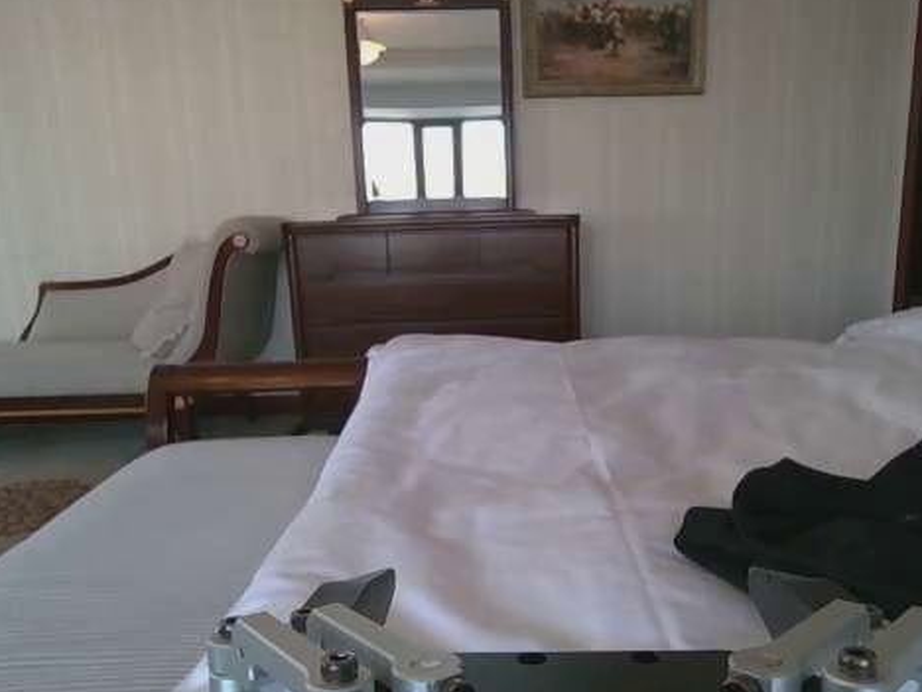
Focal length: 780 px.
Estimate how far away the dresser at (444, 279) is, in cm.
299.3
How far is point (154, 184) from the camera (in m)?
3.293
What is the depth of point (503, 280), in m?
3.023
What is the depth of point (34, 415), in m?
2.803
